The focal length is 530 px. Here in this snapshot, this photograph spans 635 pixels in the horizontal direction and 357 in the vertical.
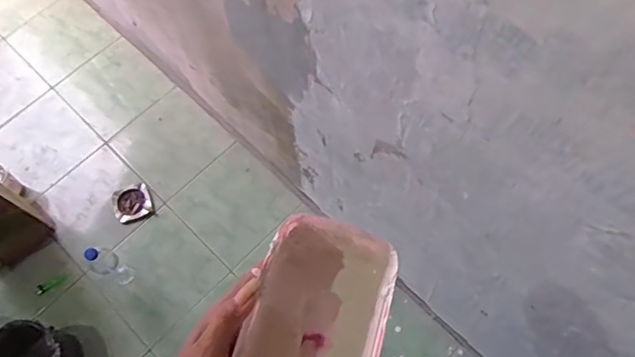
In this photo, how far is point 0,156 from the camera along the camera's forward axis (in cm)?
160.2

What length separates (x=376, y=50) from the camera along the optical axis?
0.744 meters

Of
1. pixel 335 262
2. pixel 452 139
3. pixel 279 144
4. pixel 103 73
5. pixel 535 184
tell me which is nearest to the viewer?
pixel 335 262

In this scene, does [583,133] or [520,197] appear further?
[520,197]

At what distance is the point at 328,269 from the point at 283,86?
0.658m

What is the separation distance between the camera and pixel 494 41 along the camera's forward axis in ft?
1.826

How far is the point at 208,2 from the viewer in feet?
3.549

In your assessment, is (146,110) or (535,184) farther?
(146,110)

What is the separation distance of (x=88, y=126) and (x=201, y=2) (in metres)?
0.806

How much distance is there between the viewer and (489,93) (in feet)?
2.054

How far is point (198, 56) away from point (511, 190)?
102.2 cm

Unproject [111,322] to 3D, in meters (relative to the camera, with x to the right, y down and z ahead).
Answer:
(-0.565, 0.397, 1.445)

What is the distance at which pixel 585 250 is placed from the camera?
706 millimetres

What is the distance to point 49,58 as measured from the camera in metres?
1.763

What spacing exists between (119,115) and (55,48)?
0.333 metres

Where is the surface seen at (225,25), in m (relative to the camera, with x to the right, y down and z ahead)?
(-0.193, -0.323, 1.109)

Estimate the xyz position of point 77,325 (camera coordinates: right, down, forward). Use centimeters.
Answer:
(-65.6, 40.1, 143.3)

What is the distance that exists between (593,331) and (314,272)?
57.8 centimetres

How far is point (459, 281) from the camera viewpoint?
1.128 meters

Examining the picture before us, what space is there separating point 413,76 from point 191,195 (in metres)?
1.014

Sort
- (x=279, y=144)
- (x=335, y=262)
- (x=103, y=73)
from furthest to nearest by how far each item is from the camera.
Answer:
(x=103, y=73), (x=279, y=144), (x=335, y=262)

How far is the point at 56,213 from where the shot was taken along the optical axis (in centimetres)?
155.7

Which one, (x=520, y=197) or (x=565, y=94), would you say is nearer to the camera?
(x=565, y=94)
